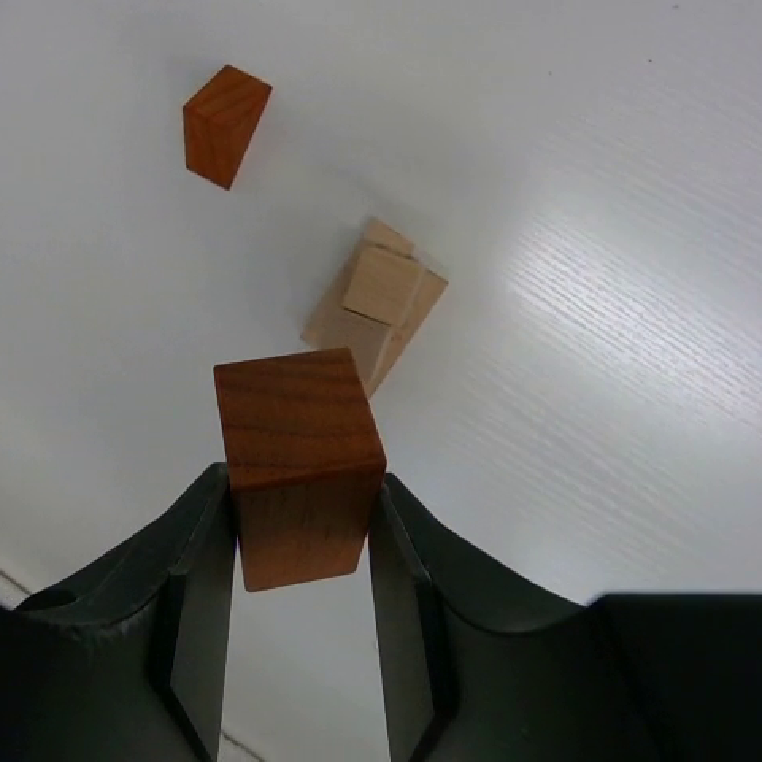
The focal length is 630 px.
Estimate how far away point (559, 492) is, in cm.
33.8
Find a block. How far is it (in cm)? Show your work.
Position in the image: (305, 453)
Edges: (229, 479), (384, 456)
Size in pixels = sqrt((384 - 229)^2 + (479 - 456)^2) = 157 px
Real size ≈ 2.9 cm
Depth = focal length * real size / size in pixels = 630 * 2.9 / 157 = 11.6 cm
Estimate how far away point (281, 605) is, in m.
0.40
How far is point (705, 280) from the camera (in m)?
0.30
